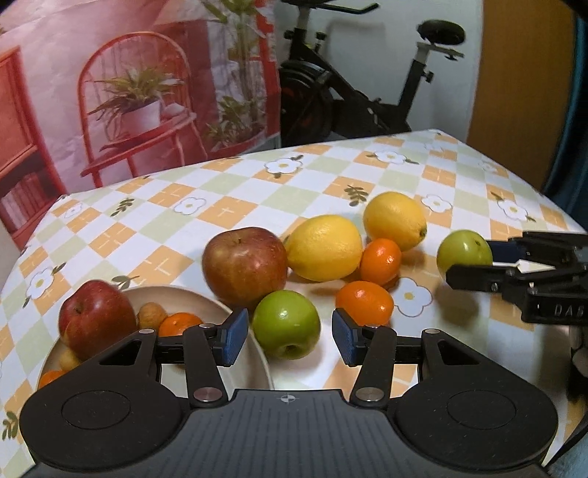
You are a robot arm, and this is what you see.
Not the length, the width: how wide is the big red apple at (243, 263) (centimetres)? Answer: The big red apple at (243, 263): about 6.3 cm.
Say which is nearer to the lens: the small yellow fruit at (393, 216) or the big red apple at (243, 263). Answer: Going with the big red apple.
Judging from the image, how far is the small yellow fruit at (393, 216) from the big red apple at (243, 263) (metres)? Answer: About 0.135 m apart.
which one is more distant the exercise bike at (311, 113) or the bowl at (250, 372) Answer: Probably the exercise bike.
